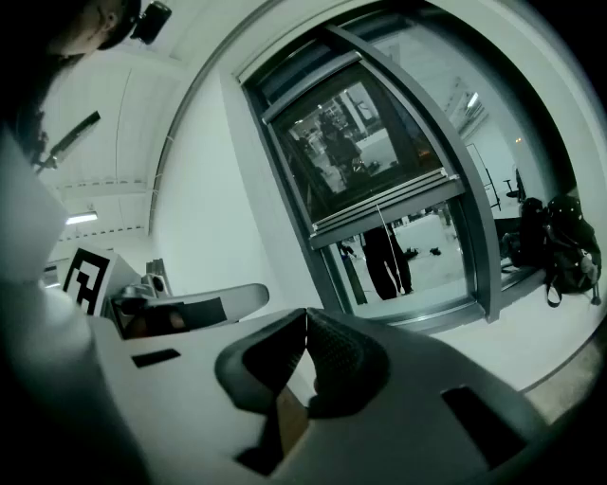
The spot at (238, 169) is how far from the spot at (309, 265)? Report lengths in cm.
55.4
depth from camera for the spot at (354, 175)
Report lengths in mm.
607
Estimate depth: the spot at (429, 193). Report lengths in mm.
457
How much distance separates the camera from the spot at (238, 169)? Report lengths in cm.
54.0
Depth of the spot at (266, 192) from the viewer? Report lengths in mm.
650
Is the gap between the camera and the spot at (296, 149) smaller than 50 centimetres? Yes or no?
No
